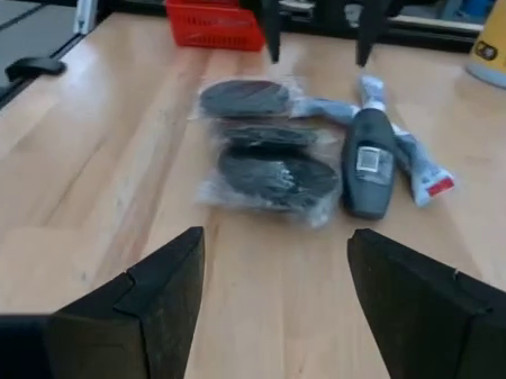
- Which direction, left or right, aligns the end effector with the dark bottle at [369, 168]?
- Right for the dark bottle at [369, 168].
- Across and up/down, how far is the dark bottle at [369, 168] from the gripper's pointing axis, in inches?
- It's 3.6 in right and 1.5 in down.
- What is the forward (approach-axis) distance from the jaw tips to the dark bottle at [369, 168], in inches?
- Approximately 7.2 in.
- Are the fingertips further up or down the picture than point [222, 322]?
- In the picture, the fingertips appear further up.
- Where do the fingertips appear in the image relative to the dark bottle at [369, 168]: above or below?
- In the image, the fingertips are below the dark bottle at [369, 168].
